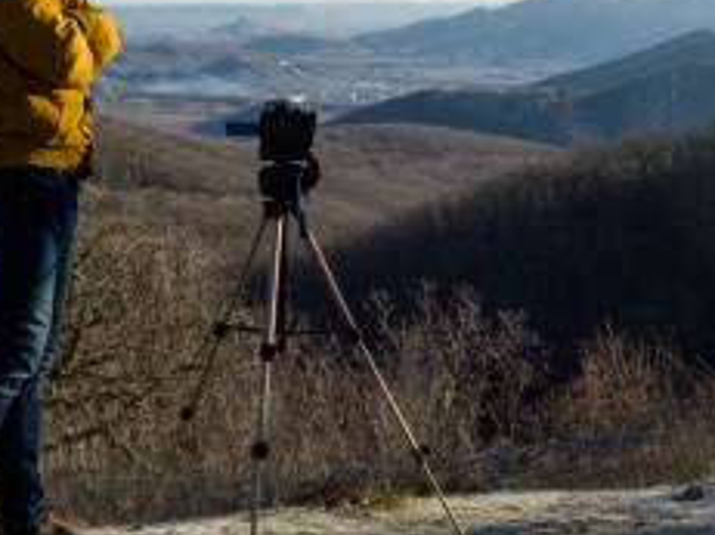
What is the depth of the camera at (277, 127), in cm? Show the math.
Endpoints: (223, 131), (317, 131)
Physical size ≈ 30.3 cm
Size in pixels = 317 − 223 = 94 px
Focal length ≈ 1160 px
Depth = focal length × physical size / size in pixels = 1160 × 30.3 / 94 = 373.9 cm
